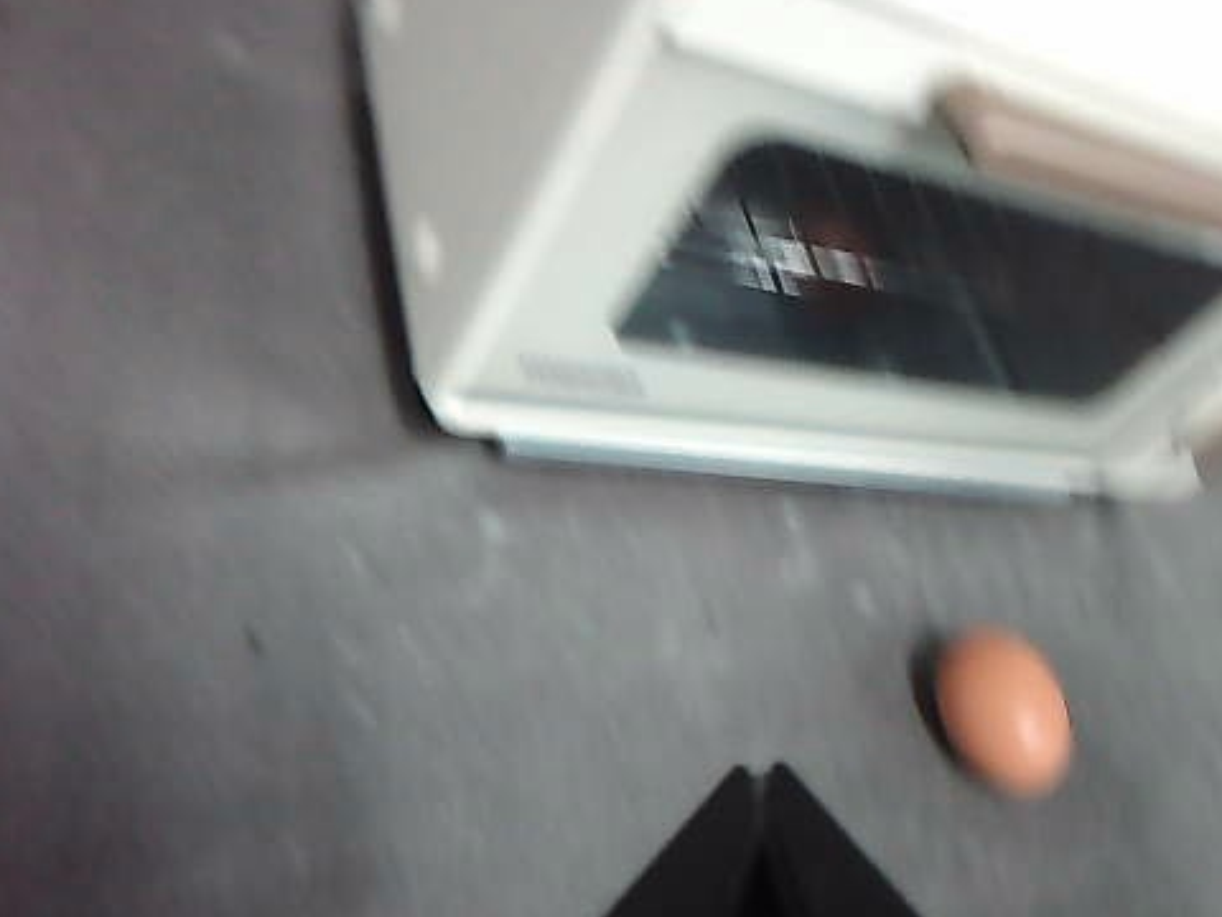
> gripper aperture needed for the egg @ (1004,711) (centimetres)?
around 4.6 cm
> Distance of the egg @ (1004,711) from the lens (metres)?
around 0.410 m
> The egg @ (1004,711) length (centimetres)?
around 6.5 cm
